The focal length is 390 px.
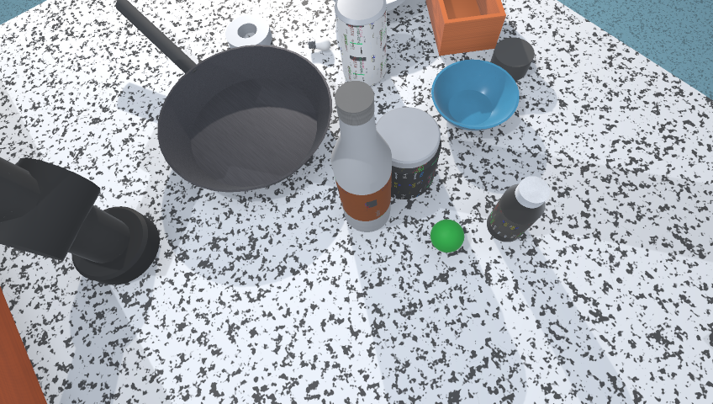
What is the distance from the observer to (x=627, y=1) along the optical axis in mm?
1485

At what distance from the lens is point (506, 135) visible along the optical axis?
53.6cm

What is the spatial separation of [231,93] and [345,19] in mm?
220

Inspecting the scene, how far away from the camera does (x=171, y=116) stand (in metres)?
0.547

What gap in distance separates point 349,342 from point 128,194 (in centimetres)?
36.7

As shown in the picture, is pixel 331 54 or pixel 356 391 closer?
pixel 356 391

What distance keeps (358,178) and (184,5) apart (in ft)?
1.800

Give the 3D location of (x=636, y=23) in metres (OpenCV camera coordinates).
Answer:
(1.037, -0.663, 1.440)

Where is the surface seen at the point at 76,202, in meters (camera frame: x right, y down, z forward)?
(-0.274, 0.000, 0.381)

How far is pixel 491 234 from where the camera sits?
0.481 meters

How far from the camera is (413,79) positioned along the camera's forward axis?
1.920 feet

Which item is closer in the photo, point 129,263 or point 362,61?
point 129,263

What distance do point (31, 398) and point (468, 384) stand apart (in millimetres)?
478

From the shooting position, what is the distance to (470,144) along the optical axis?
1.754ft

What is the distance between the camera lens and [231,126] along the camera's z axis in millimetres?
569

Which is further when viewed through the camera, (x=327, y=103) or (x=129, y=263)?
(x=327, y=103)

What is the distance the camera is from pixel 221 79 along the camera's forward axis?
59.0 centimetres
